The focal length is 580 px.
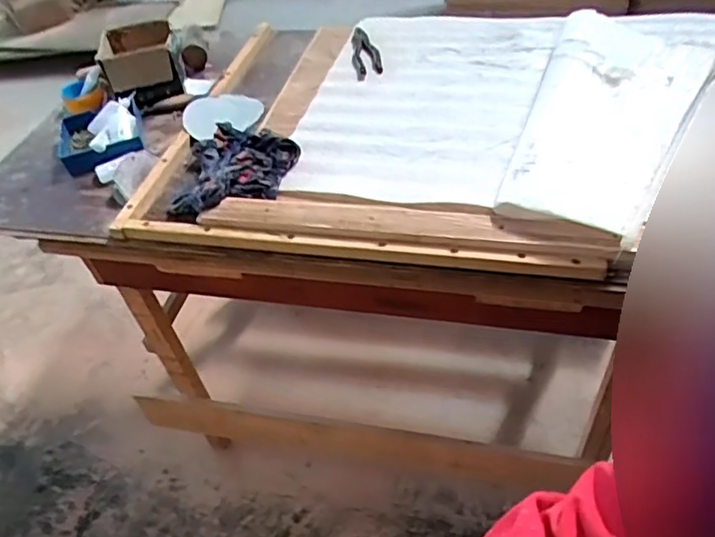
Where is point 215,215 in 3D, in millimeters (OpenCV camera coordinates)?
(-207, -77, 842)

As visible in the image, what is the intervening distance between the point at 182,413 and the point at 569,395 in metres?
0.949

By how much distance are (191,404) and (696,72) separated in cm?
115.8

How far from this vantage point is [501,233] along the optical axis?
747mm

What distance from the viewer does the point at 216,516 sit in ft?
4.458

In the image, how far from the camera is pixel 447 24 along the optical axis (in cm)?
119.0

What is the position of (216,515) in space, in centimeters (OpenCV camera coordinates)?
(-33.3, 58.0, 136.1)

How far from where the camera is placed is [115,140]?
3.370ft

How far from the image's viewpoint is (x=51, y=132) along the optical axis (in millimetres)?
1079

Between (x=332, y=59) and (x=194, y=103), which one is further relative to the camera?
(x=332, y=59)

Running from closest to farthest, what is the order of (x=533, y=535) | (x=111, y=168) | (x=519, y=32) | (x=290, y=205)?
1. (x=533, y=535)
2. (x=290, y=205)
3. (x=111, y=168)
4. (x=519, y=32)

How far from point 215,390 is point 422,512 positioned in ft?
2.051

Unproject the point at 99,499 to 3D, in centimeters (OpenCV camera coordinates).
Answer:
(-62.7, 56.1, 140.3)

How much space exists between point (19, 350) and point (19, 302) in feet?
0.783

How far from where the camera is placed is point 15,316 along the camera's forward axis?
5.943 feet

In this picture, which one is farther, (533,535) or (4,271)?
(4,271)

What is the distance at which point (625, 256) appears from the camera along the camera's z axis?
2.285 feet

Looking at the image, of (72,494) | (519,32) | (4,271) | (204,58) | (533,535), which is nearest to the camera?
(533,535)

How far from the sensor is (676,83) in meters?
0.871

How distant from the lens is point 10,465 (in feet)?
4.869

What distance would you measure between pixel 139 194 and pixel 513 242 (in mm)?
589

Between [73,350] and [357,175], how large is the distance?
1.245 metres

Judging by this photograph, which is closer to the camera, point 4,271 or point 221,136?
point 221,136
